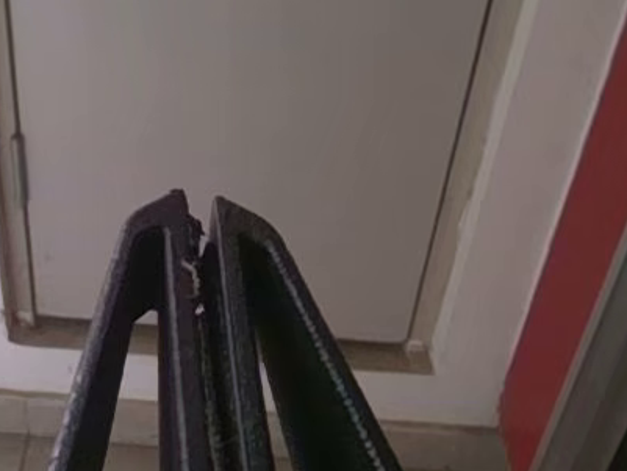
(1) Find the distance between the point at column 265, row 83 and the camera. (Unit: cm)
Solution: roughly 114.4cm
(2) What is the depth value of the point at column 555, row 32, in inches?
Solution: roughly 42.6in
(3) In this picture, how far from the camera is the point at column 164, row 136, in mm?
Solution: roughly 1180mm
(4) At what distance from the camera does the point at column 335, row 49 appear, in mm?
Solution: roughly 1121mm
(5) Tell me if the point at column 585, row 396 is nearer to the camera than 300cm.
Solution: yes
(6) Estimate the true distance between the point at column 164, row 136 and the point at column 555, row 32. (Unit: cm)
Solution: roughly 42.7cm
